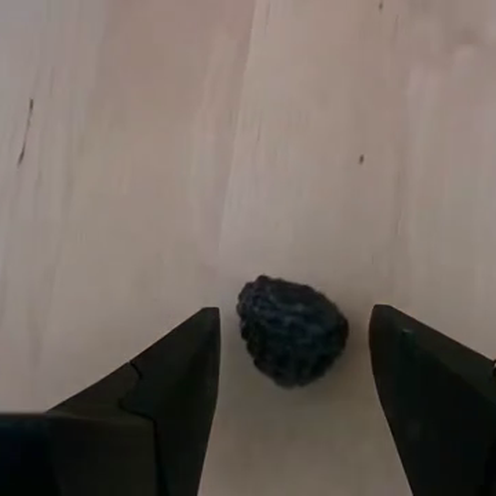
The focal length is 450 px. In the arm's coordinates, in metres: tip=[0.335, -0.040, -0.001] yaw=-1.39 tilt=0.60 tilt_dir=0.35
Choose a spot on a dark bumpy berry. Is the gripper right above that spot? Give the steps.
Dark bumpy berry: pixel (292, 328)
Going straight down, the gripper lands at: (286, 330)
Error right in the image ≈ 0.002 m
Error up in the image ≈ 0.000 m
Image right, in the arm's axes = (cos(yaw), sin(yaw)) = (cos(-1.39), sin(-1.39)) = (0.180, -0.984)
Image up, in the arm's axes = (-sin(yaw), cos(yaw)) = (0.984, 0.180)
Move = error right * image right + error up * image up = 0.002 * (0.180, -0.984) + 0.000 * (0.984, 0.180) = (0.000, -0.002) m
New position = tip + move = (0.335, -0.040) + (0.000, -0.002) = (0.335, -0.042) m
Distance to move = sqrt(0.000^2 + (-0.002)^2) = 0.002 m
Lined up (within 0.02 m)? 0.002 < 0.02, so yes
